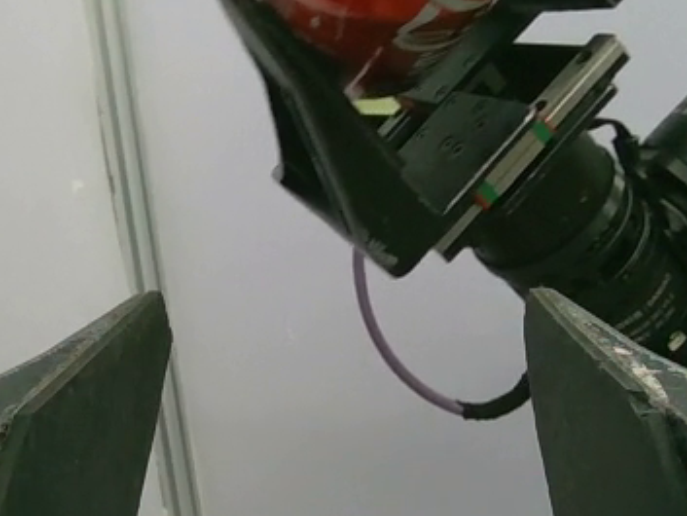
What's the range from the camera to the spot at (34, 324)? 697 mm
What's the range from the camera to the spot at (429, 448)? 799 mm
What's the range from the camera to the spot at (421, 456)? 803 mm
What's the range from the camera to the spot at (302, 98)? 178 mm
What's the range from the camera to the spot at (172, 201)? 831 mm
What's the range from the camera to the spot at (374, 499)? 831 mm
